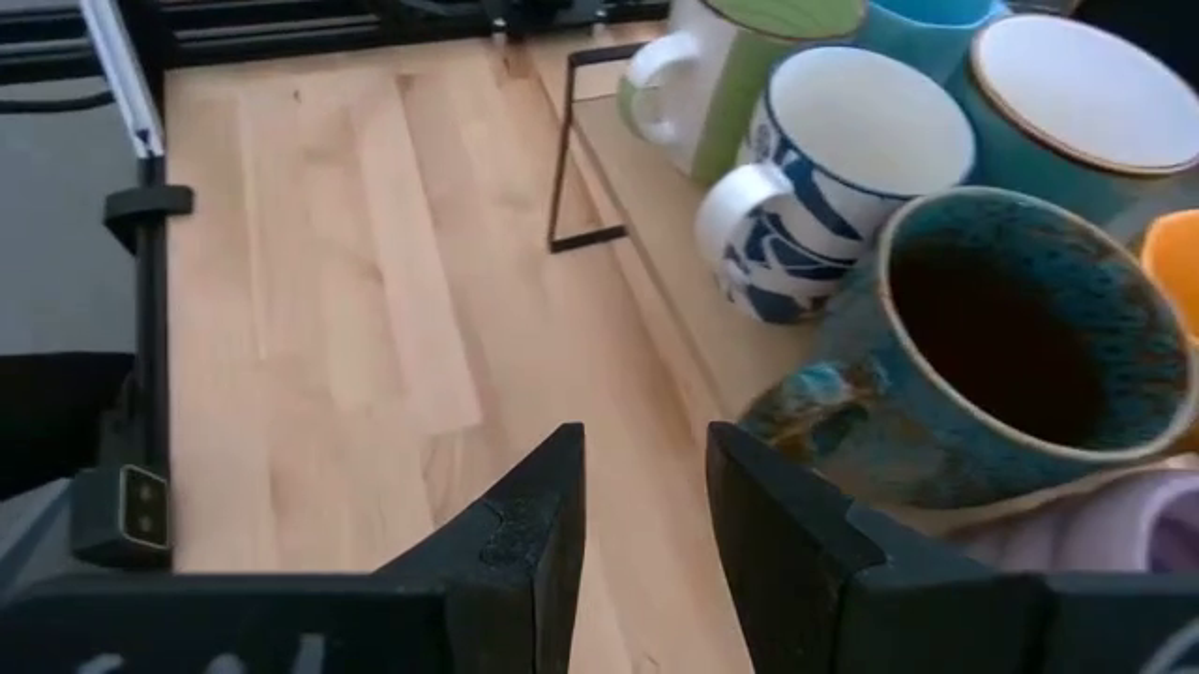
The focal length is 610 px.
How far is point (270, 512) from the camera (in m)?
0.381
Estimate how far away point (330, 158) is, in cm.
53.2
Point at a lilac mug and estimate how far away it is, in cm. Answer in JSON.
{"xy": [1121, 527], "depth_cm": 16.5}
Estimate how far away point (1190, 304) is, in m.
0.245
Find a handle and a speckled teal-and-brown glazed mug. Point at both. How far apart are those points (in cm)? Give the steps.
Handle: pixel (671, 49), depth ≈ 28.4 cm
Speckled teal-and-brown glazed mug: pixel (997, 380), depth ≈ 24.1 cm
Offset across the image ≈ 19.7 cm
Depth offset = 28.4 − 24.1 = 4.3 cm
Straight-line distance = √(offset across the image² + depth offset²) = √(19.7² + 4.3²) = 20.2 cm
